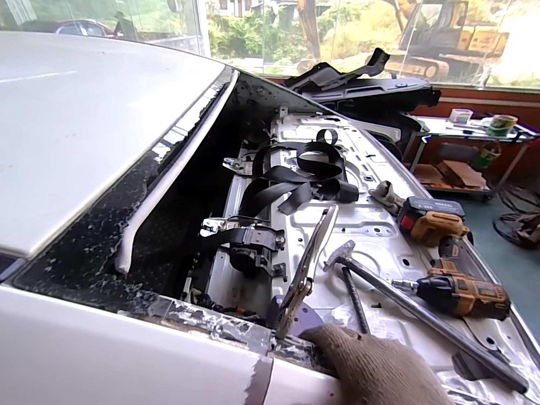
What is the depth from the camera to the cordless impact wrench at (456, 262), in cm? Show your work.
Opposite edges: (452, 201), (452, 316)
True size parallel to the image plane ≈ 22.5 cm
Size in pixels = 316 − 201 = 115 px
Focal length ≈ 240 px
Distance = focal length × true size ÷ size in pixels = 240 × 22.5 ÷ 115 = 47.0 cm
